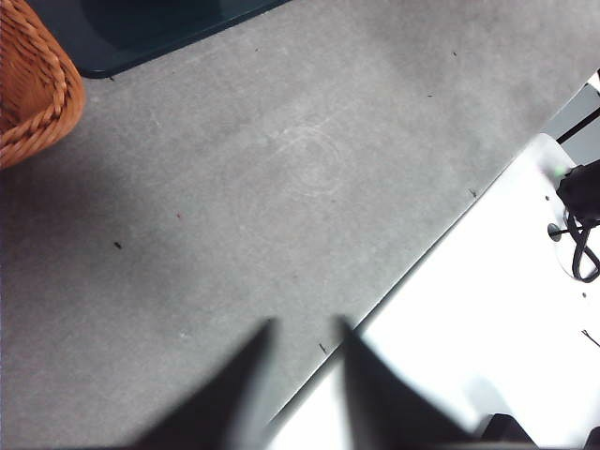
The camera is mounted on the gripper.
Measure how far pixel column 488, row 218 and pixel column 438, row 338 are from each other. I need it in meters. Just about 0.137 m.
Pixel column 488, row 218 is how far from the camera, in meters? It's roughly 0.417 m from the lens.
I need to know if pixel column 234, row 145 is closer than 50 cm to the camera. yes
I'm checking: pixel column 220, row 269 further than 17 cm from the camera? yes
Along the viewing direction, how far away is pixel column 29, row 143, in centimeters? Pixel column 29, row 143 sits about 21.4 cm away.
